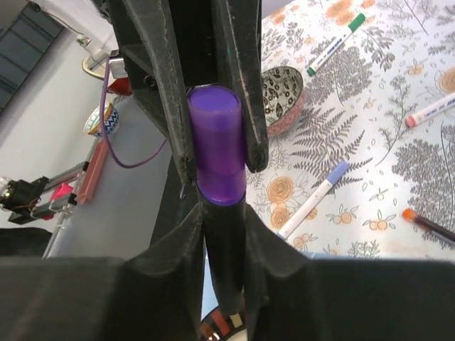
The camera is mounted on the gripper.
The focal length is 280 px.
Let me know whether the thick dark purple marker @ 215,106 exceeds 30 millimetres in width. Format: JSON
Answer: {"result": false}
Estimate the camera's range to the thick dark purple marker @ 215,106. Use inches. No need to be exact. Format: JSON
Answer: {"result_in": 3}
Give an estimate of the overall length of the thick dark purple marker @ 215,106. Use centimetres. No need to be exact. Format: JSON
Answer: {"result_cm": 4}
